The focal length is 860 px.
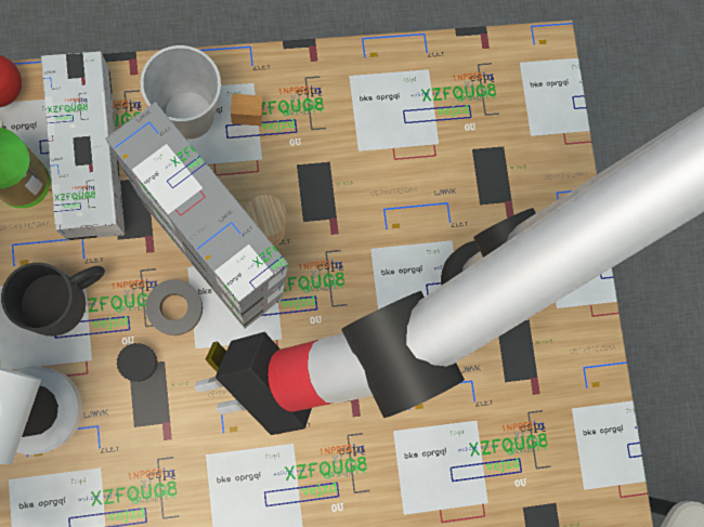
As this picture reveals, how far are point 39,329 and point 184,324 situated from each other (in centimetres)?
16.0

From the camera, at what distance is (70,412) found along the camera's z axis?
95.8cm

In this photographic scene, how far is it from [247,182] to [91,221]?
0.637 ft

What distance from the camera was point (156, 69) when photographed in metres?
0.982

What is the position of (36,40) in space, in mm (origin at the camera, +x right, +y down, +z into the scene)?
(-714, -505, 1968)

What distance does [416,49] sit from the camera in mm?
1108

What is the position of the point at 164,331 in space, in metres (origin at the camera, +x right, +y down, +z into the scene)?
(-0.218, 0.079, 0.999)

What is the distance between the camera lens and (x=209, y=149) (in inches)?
41.70

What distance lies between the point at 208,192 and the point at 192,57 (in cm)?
27.1

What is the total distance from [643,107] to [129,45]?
122.3 centimetres

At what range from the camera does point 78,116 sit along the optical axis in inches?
38.75

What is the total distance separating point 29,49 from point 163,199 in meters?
1.382

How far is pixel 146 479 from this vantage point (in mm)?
988

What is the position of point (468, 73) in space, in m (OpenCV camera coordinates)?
(0.149, -0.243, 1.111)

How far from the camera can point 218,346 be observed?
2.320ft

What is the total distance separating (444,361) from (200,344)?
1.544 ft

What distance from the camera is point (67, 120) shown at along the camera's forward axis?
0.982 metres

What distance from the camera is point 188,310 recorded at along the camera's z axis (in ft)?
3.301
